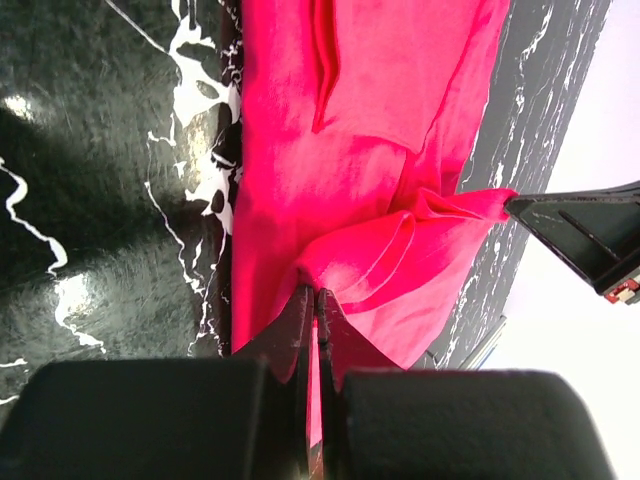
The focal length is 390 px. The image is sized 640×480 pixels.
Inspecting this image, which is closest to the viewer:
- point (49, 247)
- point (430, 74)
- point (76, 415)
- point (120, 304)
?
point (76, 415)

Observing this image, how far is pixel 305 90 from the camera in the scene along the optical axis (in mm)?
153

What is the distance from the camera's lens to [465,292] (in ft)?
1.626

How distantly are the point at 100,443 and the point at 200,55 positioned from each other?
12.9 cm

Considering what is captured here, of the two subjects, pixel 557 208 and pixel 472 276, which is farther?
pixel 472 276

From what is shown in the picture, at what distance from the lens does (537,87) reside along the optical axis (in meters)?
0.404

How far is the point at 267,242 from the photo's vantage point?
0.171 metres

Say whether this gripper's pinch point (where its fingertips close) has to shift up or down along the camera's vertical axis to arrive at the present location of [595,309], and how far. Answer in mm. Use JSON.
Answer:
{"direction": "down", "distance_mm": 99}

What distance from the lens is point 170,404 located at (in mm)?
31

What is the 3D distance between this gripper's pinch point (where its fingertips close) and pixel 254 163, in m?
0.056

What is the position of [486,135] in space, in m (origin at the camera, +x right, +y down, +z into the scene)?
(0.148, -0.097, 0.347)

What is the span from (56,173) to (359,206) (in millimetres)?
139

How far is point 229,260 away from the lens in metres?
0.175

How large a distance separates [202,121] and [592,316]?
0.797m

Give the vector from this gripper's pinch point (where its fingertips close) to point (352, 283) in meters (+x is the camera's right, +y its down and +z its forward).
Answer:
(0.016, -0.001, 0.029)

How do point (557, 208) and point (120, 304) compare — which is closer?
point (120, 304)

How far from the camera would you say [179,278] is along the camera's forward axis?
158mm

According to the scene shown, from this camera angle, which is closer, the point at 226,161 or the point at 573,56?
the point at 226,161

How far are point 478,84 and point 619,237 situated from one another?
0.142 m

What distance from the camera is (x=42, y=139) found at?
106 mm

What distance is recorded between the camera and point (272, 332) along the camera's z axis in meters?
0.094

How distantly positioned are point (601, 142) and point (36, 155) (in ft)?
2.361

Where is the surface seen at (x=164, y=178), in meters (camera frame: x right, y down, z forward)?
(-0.055, -0.023, 0.137)

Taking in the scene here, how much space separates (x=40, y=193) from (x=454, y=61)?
22.2cm

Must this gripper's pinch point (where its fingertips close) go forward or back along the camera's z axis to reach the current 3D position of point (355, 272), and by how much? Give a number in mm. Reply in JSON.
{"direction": "forward", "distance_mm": 30}

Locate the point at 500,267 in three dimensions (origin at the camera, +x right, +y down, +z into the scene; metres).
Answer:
(0.274, 0.036, 0.594)

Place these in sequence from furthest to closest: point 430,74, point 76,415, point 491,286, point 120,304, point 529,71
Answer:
point 491,286, point 529,71, point 430,74, point 120,304, point 76,415
